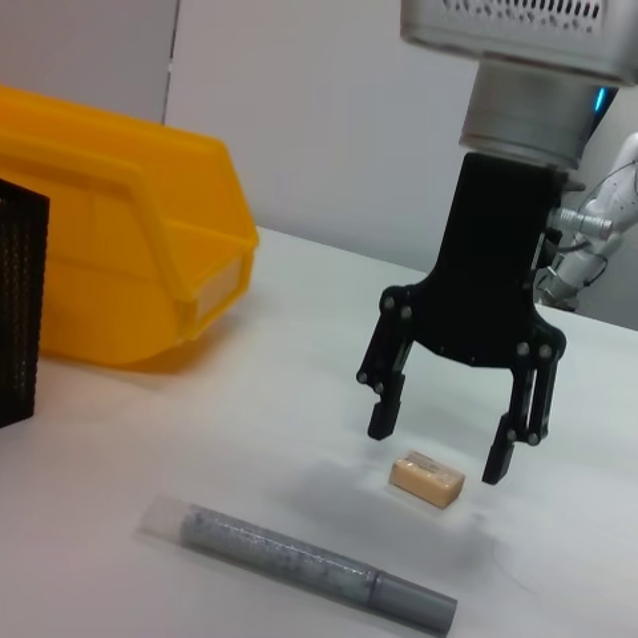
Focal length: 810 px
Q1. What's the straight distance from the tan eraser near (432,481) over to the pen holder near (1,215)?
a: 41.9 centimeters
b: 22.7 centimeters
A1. b

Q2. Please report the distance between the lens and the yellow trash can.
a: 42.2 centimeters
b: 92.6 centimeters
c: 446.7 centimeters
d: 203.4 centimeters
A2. a

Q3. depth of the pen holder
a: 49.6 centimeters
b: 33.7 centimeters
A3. b

